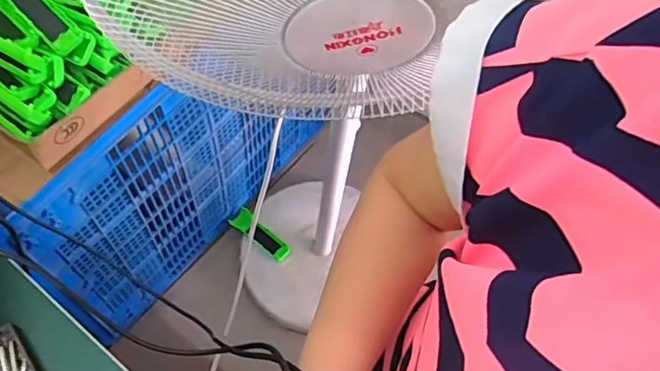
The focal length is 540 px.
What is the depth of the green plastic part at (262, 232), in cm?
122.7
